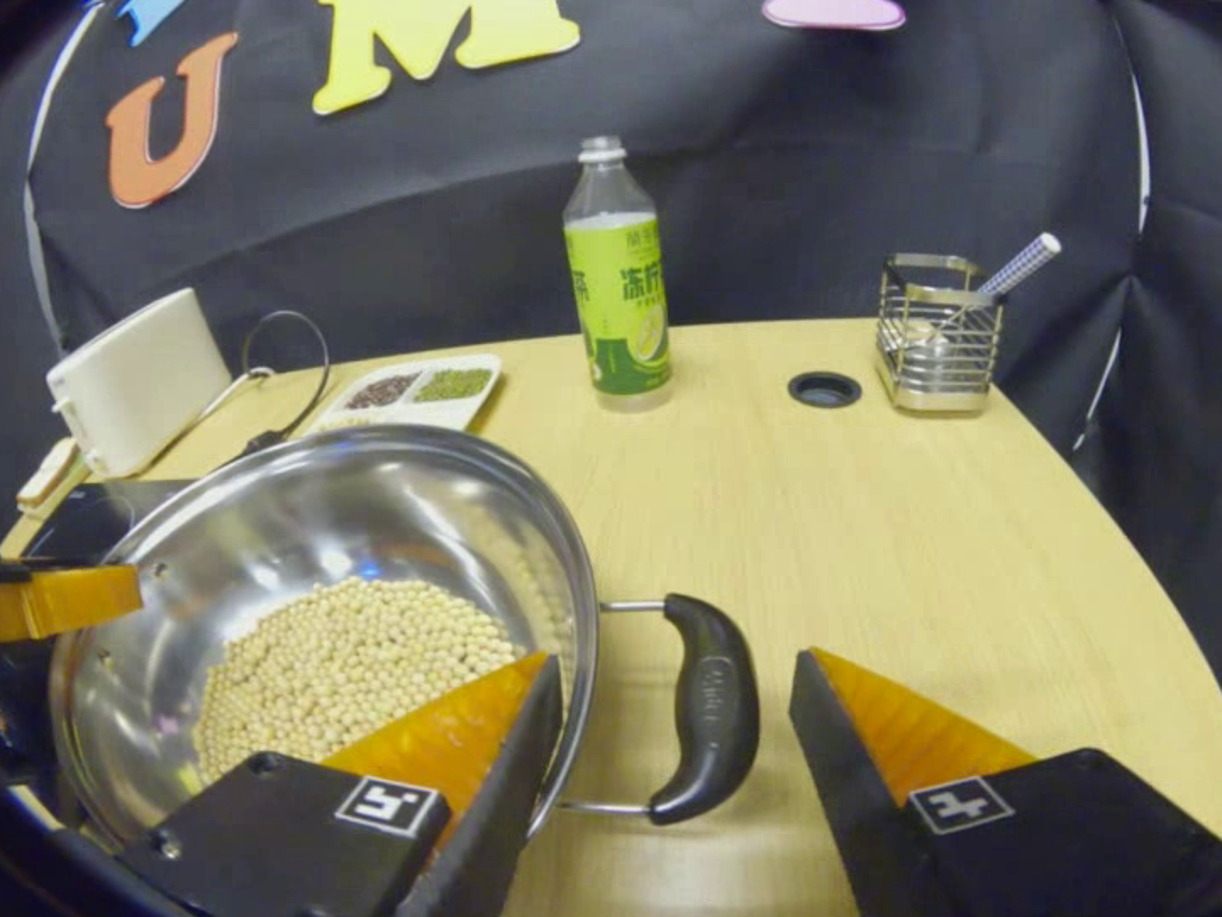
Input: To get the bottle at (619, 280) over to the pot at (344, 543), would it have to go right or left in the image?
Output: Left.
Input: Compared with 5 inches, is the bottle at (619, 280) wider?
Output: No.
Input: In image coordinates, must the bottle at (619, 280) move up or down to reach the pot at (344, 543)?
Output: Down.
